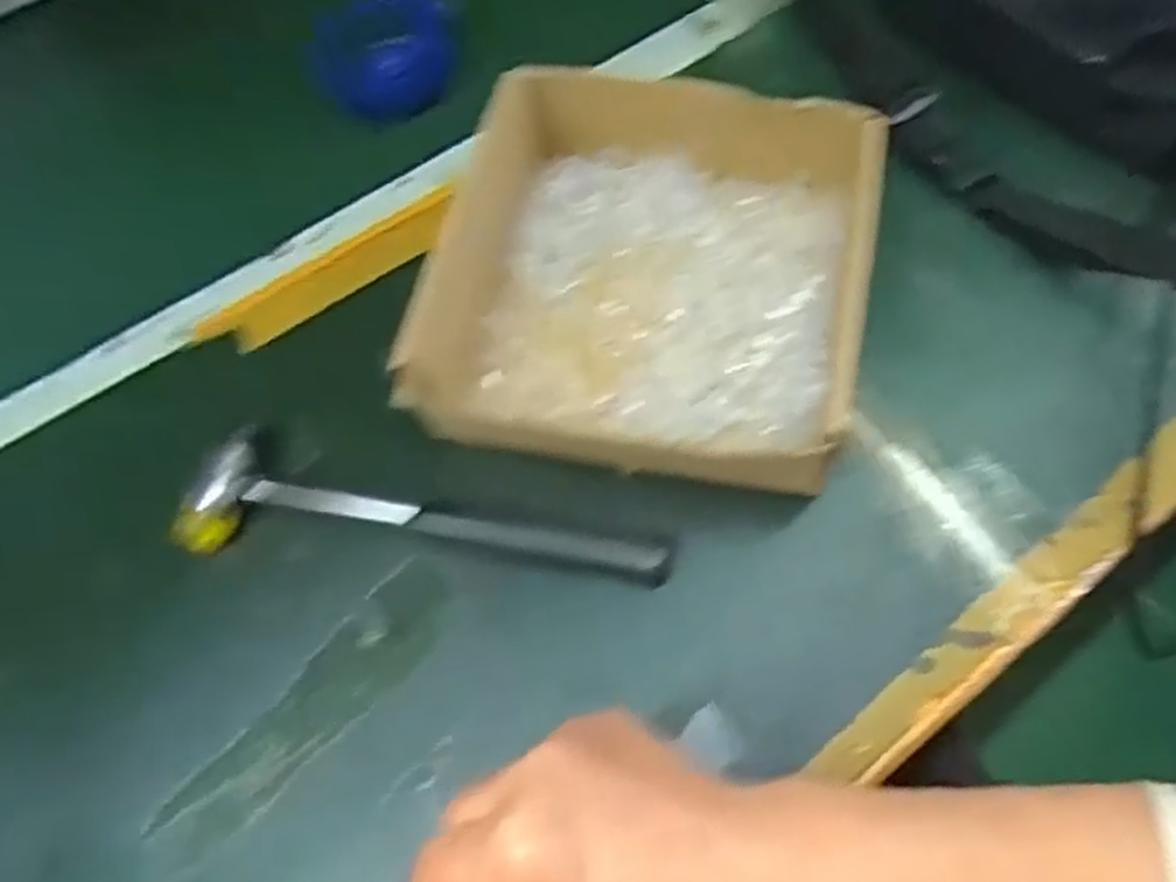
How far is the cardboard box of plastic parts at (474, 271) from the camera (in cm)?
42.9
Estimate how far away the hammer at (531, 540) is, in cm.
39.7
